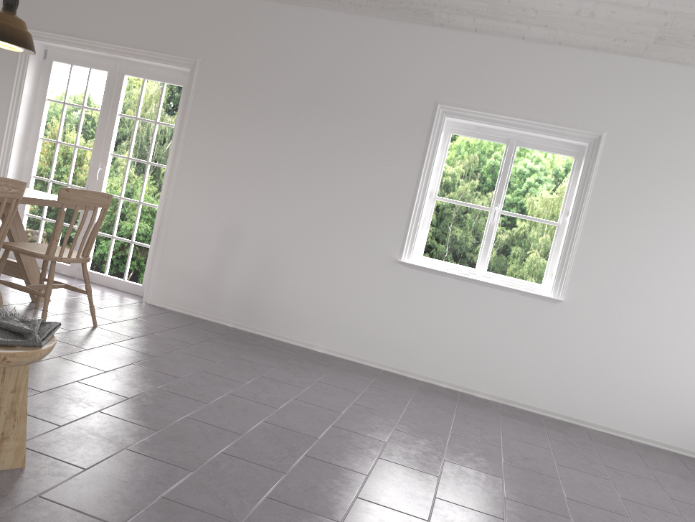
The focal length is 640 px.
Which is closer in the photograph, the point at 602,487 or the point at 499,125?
the point at 602,487

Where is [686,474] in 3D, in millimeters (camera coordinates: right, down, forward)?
(2128, 1341, 4002)

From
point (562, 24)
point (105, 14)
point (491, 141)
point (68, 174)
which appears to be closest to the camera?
point (562, 24)

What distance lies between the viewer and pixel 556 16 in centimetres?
444

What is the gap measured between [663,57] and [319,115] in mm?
2496

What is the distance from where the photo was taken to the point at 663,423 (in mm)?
4513

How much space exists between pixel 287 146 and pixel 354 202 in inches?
28.3

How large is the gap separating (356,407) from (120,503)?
188 cm

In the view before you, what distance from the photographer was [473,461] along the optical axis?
11.0 ft

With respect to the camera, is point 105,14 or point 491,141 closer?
point 491,141

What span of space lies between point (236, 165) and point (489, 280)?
223 centimetres

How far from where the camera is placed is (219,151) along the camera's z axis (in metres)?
5.23

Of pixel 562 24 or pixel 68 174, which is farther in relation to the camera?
pixel 68 174

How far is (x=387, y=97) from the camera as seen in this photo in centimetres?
491

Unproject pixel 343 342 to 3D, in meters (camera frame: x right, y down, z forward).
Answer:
(-0.03, 0.65, 5.03)

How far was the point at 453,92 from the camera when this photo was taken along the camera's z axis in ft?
15.8

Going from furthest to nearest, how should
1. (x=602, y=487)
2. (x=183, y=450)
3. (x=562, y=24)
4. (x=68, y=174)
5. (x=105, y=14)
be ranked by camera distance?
(x=68, y=174)
(x=105, y=14)
(x=562, y=24)
(x=602, y=487)
(x=183, y=450)

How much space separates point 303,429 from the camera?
323 centimetres

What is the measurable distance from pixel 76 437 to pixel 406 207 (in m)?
3.03

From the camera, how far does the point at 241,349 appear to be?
15.0 feet

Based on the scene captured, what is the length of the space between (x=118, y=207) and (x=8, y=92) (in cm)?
143

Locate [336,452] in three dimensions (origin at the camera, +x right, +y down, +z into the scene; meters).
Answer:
(-0.05, 0.91, 3.01)

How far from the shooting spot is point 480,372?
479cm
